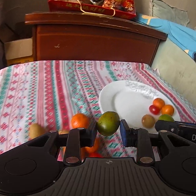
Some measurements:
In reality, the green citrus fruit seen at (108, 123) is 2.6 cm wide.
